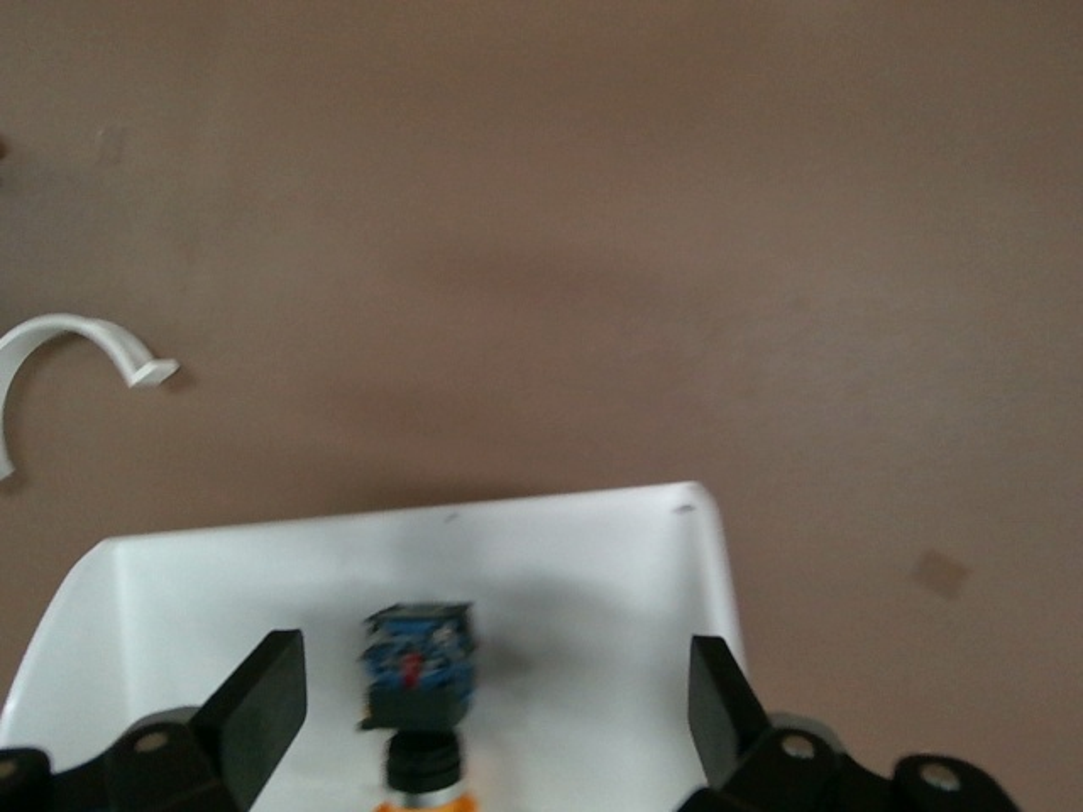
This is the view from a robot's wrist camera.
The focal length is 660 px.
Not the length, the width: how wide is the circuit board (centimeters)? ~4.2 cm
